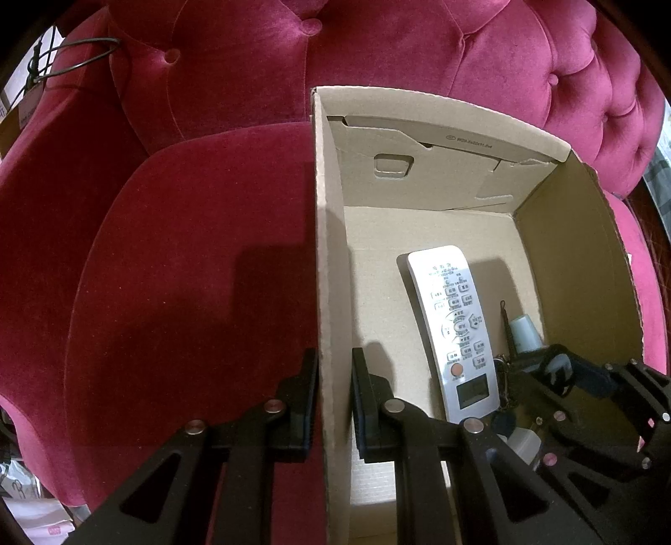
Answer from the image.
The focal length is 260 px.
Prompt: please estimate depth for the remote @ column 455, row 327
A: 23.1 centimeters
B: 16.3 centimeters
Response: B: 16.3 centimeters

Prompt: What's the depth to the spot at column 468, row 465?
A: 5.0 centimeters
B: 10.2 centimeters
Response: A: 5.0 centimeters

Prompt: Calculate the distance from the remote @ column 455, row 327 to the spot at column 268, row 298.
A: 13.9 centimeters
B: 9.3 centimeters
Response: A: 13.9 centimeters

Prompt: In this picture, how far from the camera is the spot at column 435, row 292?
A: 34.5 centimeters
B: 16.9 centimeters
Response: B: 16.9 centimeters

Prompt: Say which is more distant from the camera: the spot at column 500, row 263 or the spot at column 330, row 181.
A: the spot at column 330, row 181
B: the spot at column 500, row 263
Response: B: the spot at column 500, row 263

